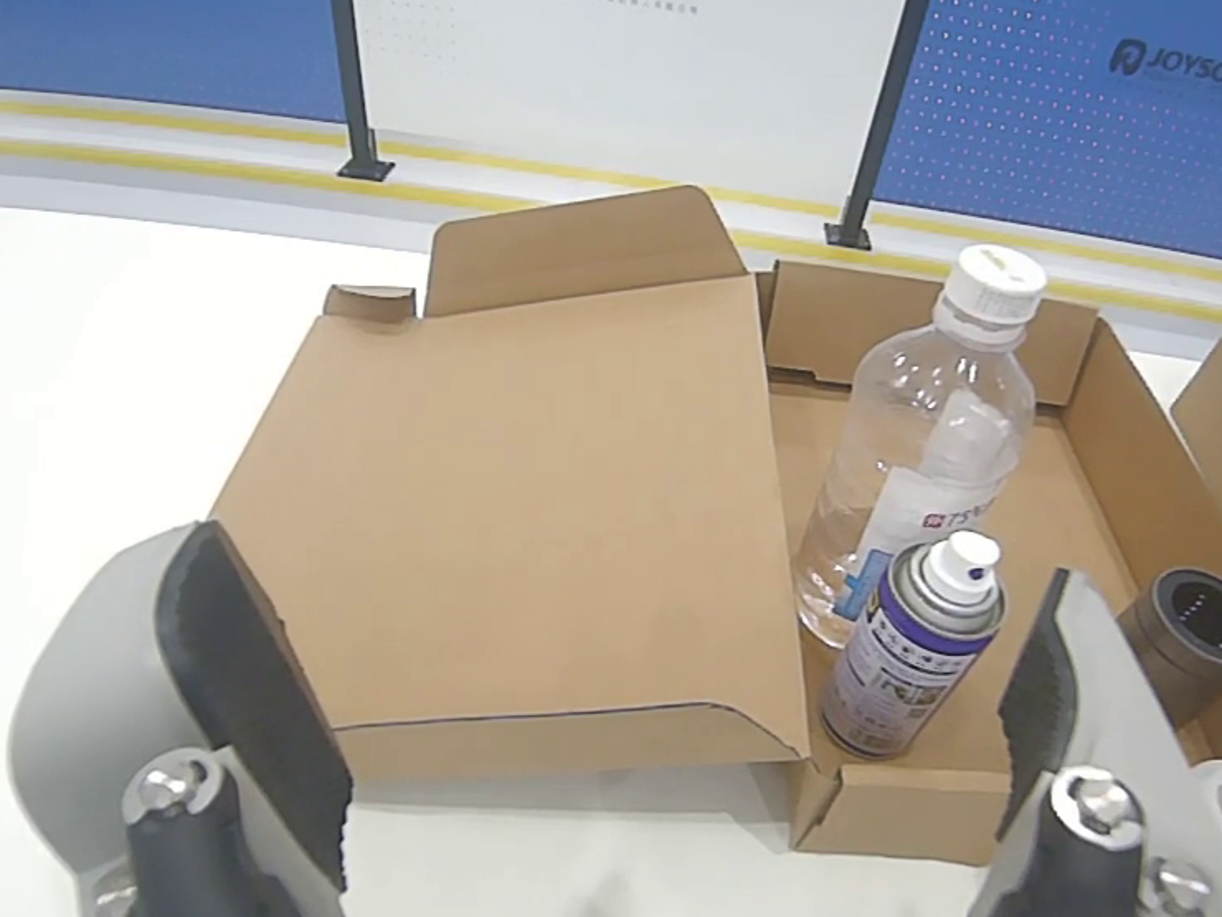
From where this photo was taken, how far away is the spray can? A rough figure will do. Don't use digits. twenty-seven centimetres
From where this photo was taken, how far away is the dark metal cylinder? A rough figure will do. Don't use digits. thirty-two centimetres
If you measured straight from the dark metal cylinder at column 1206, row 618 to the spray can at column 918, row 651 with a ruler, what would you get? A rough figure will do. Don't use digits. fifteen centimetres
